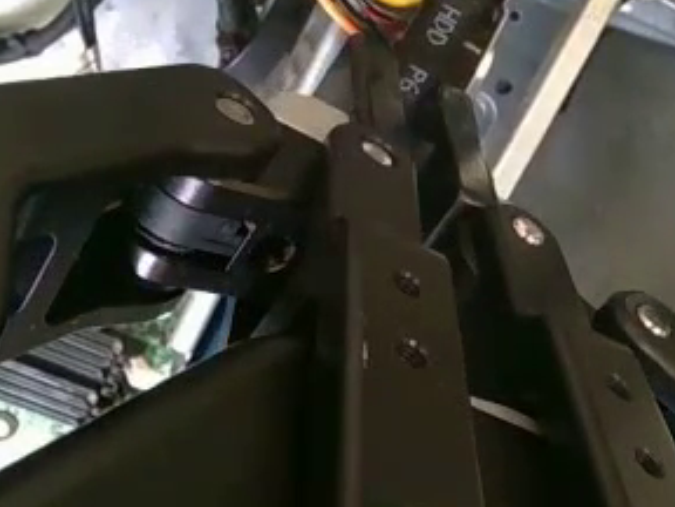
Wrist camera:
The spot at pixel (275, 191) is at a depth of 11.5 cm.
From the viewpoint of this photo, the spot at pixel (359, 104) is 14.0 cm away.
The spot at pixel (137, 73) and the spot at pixel (420, 294) are 4.3 cm apart.
Between the spot at pixel (137, 73) and the spot at pixel (275, 487), the more distant from the lens is the spot at pixel (137, 73).
